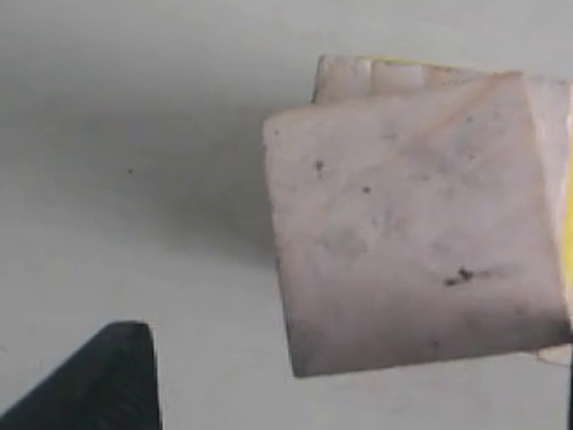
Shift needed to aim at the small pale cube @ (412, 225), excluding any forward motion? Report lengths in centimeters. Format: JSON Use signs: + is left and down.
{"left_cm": -0.7, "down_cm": -1.9}
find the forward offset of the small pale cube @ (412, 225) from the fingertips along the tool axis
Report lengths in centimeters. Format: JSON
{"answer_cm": 1.0}
